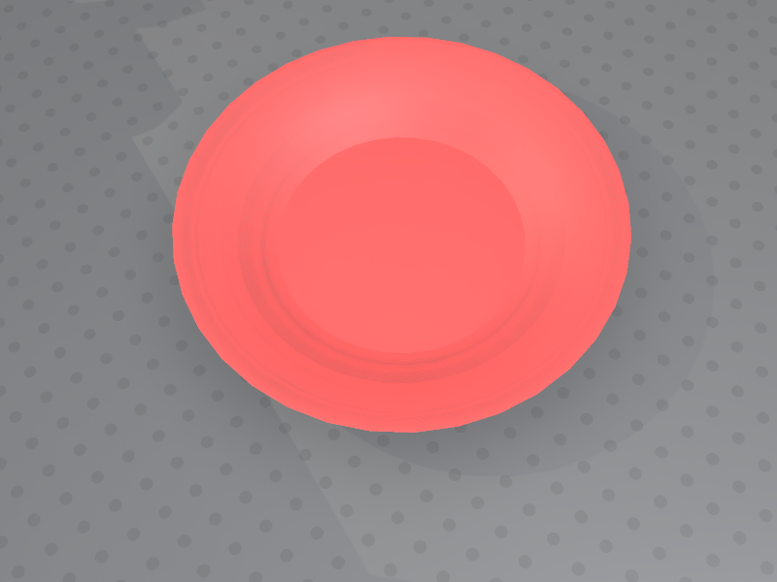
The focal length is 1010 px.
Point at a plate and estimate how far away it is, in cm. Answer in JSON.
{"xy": [401, 234], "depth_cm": 41.4}
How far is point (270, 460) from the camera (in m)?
0.376
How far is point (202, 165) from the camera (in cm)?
40.9
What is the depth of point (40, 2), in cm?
47.9
